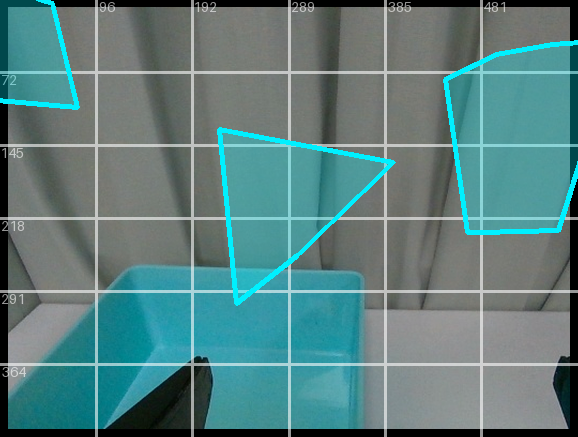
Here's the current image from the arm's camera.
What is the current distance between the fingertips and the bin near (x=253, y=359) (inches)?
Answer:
15.3
